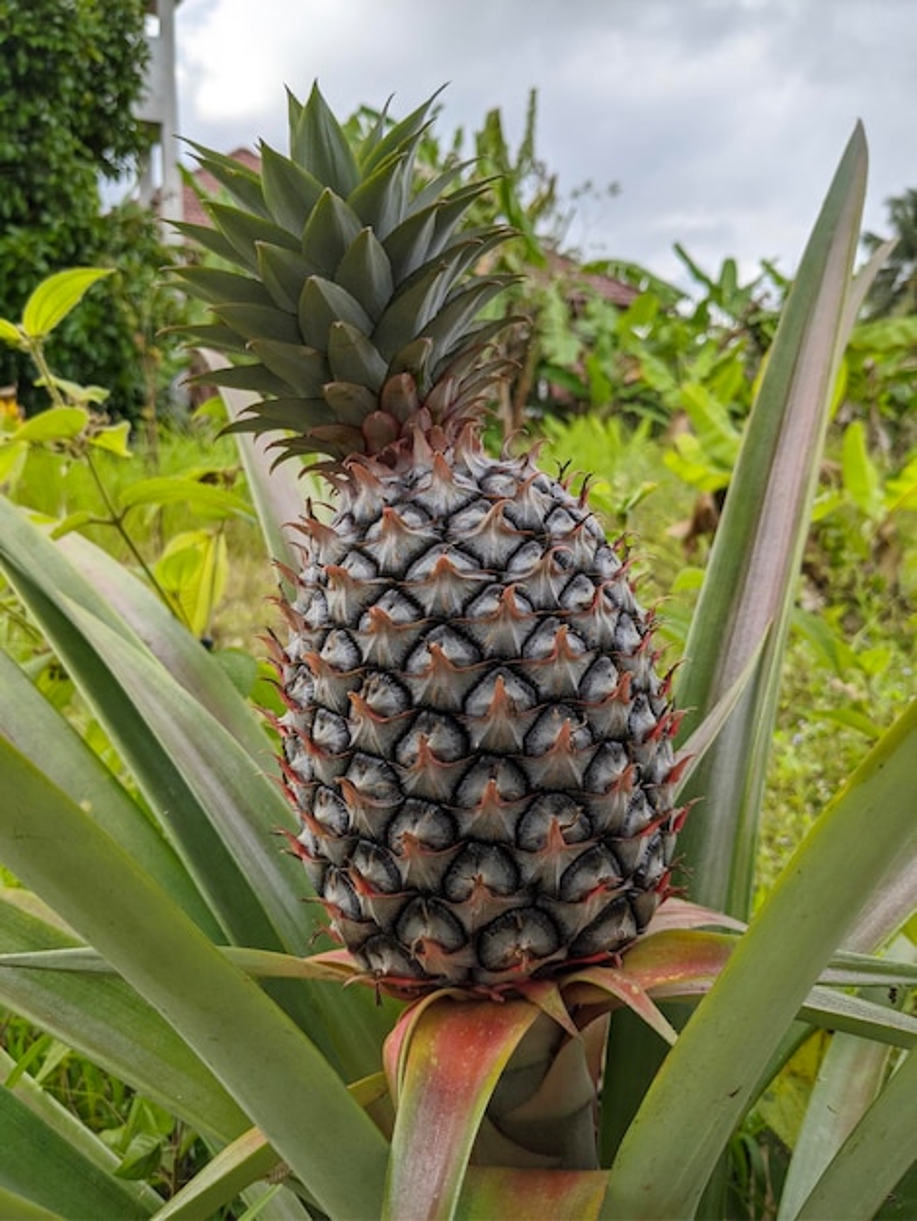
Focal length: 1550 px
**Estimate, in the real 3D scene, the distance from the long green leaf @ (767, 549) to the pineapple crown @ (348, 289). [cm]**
That's roughly 19.6cm.

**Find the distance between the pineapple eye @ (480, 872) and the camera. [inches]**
The depth is 18.7in.

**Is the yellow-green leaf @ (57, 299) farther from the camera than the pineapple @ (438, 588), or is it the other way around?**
the yellow-green leaf

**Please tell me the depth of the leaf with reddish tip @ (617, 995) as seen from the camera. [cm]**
Estimated at 46.0cm.

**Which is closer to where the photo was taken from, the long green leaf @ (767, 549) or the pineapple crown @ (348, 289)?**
The pineapple crown is the nearer one.

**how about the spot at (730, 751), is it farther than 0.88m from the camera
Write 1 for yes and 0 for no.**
0

